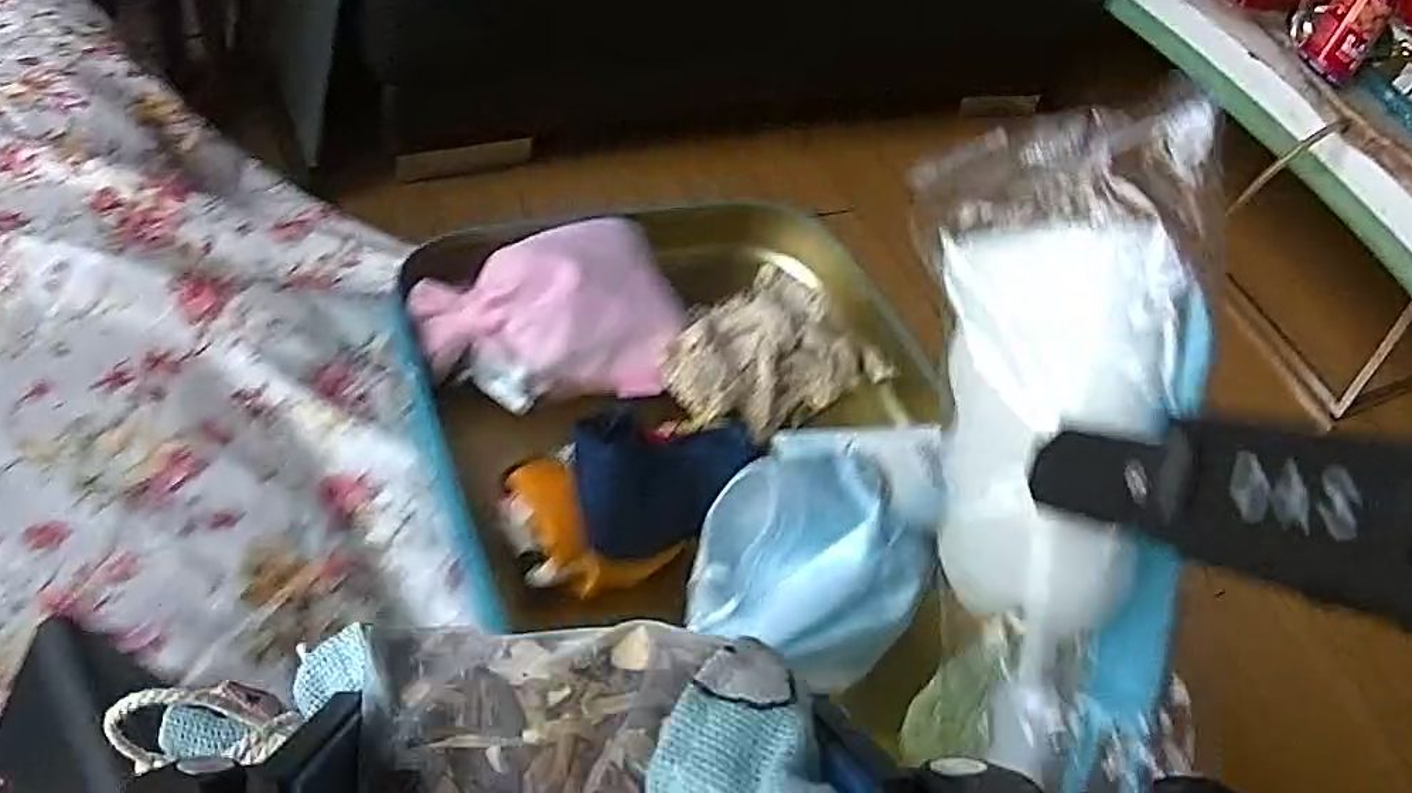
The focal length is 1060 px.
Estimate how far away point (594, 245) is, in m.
0.402
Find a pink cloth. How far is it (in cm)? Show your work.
Pixel: (560, 304)
Opposite edges: (520, 240), (578, 394)
Apparent span = √((578 − 520)² + (394 − 240)²) = 165 px
True span ≈ 6.4 cm
Distance = focal length × true span ÷ apparent span = 1060 × 6.4 ÷ 165 = 41.1 cm
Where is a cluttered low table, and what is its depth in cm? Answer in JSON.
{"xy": [1357, 102], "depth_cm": 93.1}
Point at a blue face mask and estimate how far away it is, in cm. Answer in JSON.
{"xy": [814, 539], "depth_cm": 30.9}
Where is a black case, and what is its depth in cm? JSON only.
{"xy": [58, 707], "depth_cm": 23.1}
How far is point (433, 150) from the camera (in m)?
1.042
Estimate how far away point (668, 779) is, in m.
0.108
